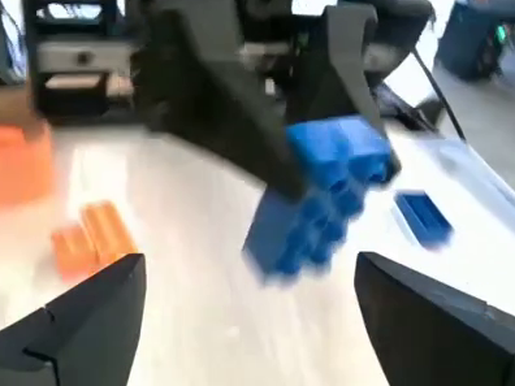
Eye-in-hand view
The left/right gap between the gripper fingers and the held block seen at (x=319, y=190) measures 0.021 metres to the right.
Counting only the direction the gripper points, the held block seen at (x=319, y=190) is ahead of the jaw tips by 0.032 metres.
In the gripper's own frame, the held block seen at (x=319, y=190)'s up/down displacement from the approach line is 0.012 metres up.
